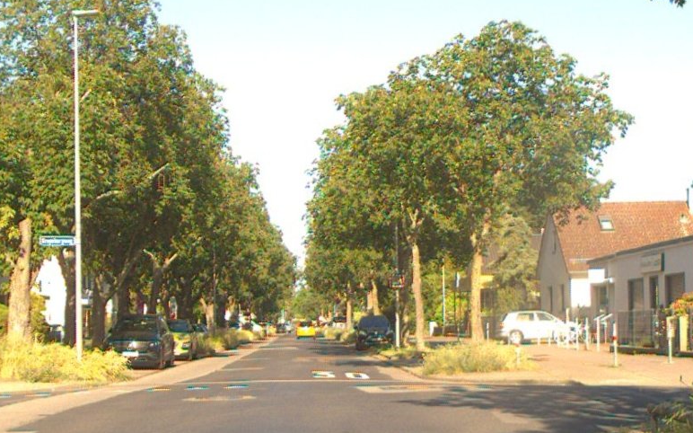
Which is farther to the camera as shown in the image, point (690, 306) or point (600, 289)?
point (600, 289)

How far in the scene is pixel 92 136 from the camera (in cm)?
3810

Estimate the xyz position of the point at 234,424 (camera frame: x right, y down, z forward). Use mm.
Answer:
(-1366, 2427, 17648)

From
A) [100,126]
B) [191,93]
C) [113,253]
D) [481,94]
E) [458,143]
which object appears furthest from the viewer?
[113,253]

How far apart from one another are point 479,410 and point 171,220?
34.6m

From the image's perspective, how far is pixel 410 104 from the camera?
35.1m

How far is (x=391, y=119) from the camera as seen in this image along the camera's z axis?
35.9 meters

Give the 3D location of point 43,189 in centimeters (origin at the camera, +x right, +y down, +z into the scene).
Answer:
(-789, -65, 3785)

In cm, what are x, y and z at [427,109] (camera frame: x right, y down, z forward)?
(191, -240, 3436)

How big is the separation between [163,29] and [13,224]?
10404 millimetres

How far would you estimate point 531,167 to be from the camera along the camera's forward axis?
34754mm

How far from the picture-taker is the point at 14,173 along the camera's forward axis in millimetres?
37261

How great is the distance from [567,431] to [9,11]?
3196cm

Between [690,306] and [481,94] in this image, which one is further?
[690,306]

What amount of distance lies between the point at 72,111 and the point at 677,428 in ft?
91.5

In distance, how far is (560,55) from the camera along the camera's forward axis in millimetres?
35196

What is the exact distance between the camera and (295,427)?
17.4m

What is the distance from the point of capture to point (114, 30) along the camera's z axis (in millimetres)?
44439

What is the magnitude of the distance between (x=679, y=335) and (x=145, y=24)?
64.1 feet

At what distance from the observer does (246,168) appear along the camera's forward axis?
7993 cm

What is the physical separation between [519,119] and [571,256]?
33199 millimetres

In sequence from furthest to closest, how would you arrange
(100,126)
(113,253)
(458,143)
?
1. (113,253)
2. (100,126)
3. (458,143)

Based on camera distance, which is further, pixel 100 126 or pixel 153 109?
pixel 153 109
